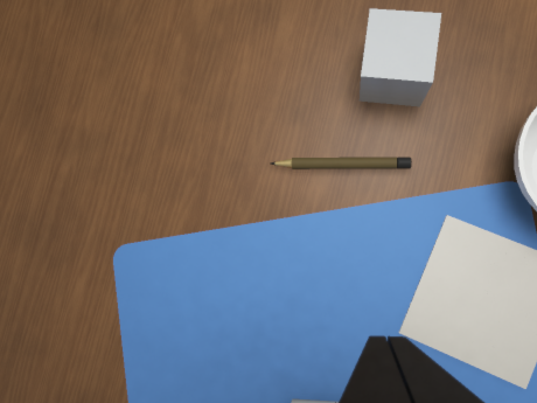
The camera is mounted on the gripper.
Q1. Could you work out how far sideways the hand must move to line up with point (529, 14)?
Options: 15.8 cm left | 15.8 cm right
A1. 15.8 cm right

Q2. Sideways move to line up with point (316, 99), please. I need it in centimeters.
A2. 1.3 cm left

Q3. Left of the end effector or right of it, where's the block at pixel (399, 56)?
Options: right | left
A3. right

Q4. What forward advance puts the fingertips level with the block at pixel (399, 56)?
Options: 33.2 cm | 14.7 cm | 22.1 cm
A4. 22.1 cm

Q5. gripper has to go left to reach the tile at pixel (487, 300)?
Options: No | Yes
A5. No

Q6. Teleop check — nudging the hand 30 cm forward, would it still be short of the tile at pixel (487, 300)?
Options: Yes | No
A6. No

